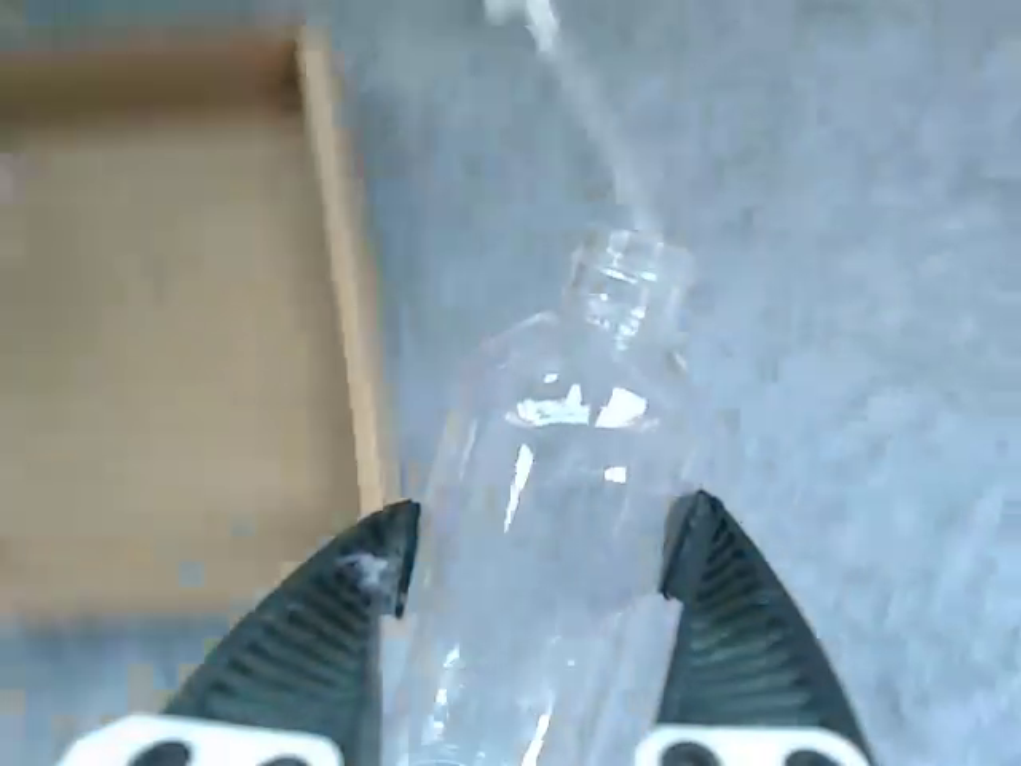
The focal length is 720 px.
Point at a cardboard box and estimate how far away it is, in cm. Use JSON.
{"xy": [193, 402], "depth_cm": 22.7}
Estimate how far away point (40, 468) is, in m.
0.231
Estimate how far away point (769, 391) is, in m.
0.227
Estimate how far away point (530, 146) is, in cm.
21.7
